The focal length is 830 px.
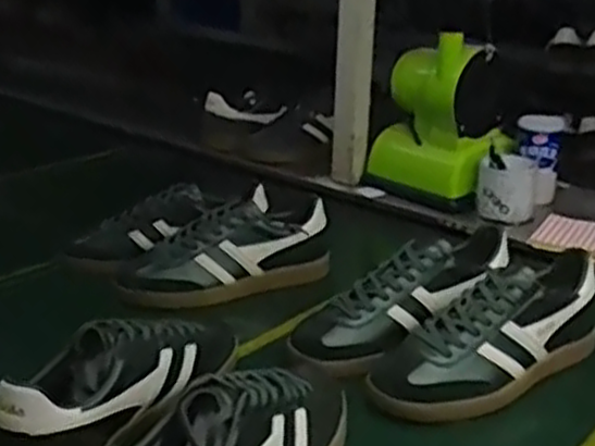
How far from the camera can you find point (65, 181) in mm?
1501

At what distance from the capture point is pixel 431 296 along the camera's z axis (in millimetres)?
854

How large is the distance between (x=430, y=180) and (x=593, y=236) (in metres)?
0.24

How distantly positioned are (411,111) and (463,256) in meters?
0.36

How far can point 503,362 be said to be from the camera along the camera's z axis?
2.588ft

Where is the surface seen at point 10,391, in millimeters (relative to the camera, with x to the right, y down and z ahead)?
(-209, 122, 610)

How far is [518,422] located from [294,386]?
299mm

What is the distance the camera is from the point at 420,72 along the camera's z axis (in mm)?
1229

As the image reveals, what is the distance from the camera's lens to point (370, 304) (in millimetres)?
847

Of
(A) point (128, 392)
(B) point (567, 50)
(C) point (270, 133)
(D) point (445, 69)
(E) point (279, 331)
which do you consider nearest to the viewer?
(A) point (128, 392)

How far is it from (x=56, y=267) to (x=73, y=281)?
1.24 inches

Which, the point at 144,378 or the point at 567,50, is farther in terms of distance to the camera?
the point at 567,50

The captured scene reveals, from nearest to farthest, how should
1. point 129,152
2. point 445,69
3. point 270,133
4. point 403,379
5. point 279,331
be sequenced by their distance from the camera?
point 403,379, point 279,331, point 445,69, point 270,133, point 129,152

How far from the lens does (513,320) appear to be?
0.80 metres

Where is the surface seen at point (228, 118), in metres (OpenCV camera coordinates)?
(-0.121, -0.186, 1.474)

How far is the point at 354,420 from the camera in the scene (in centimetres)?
78.1

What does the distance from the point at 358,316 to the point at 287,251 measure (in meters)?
0.19

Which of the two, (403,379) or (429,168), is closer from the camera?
(403,379)

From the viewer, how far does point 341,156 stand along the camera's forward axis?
1.29m

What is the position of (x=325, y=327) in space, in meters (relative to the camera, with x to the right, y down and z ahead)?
(0.028, 0.105, 0.827)

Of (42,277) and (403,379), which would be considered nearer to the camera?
(403,379)

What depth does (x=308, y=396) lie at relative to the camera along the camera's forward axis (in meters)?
0.70

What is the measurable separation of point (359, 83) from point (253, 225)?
0.36 m
